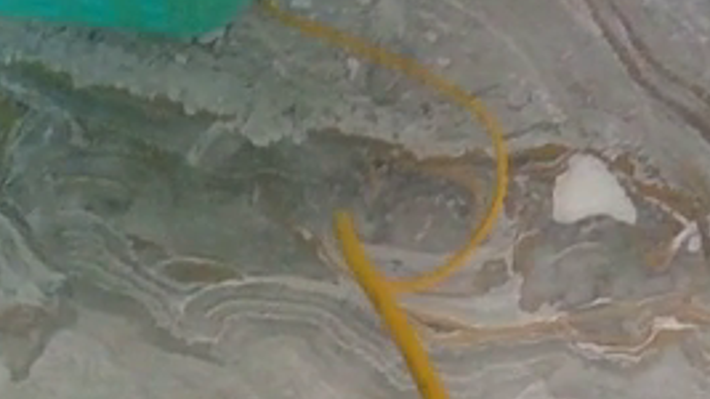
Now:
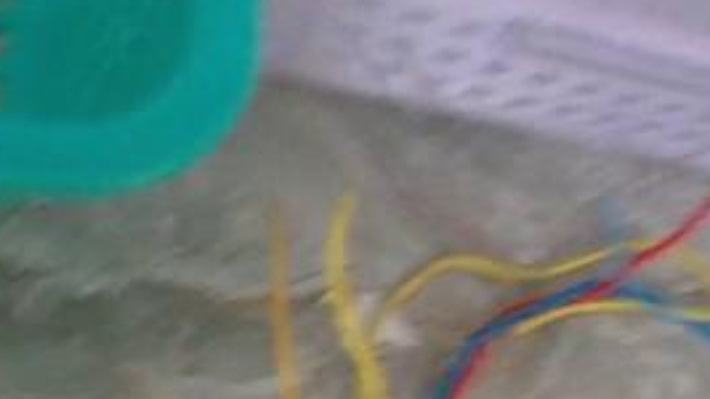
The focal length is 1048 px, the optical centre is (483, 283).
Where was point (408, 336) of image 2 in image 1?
[625, 209]
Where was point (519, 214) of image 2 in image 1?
out of view
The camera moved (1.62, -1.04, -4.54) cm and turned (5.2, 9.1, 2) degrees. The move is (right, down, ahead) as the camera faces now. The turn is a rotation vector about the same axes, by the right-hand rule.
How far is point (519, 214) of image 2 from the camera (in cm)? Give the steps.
Match in image 1: out of view, so can't triangulate
Estimated depth ≈ 33.3 cm
